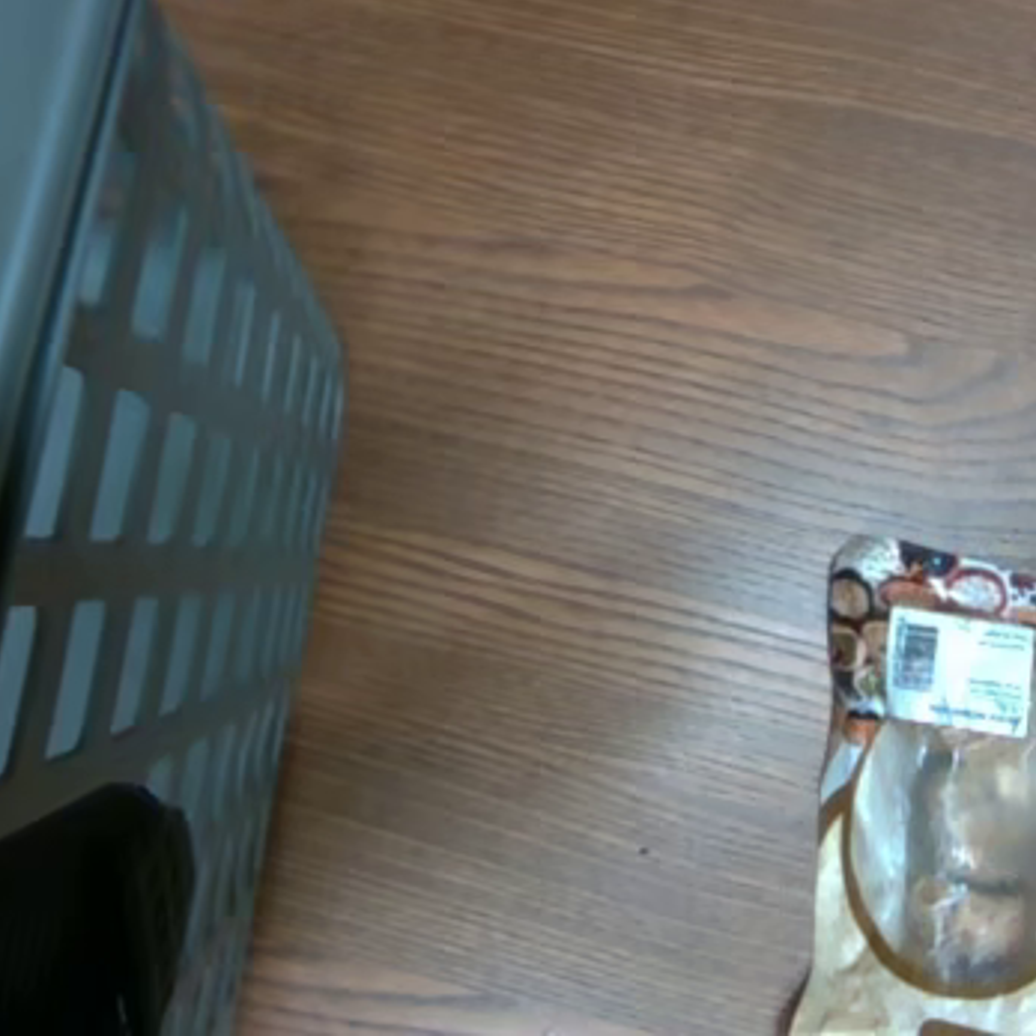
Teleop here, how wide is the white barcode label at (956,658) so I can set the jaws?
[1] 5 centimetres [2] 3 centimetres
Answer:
[1] 5 centimetres
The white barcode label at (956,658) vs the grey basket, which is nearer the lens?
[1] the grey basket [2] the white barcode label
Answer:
[1] the grey basket
